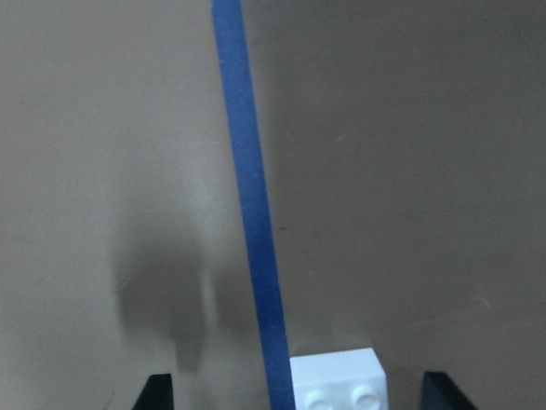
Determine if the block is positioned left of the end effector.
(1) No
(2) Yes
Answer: 1
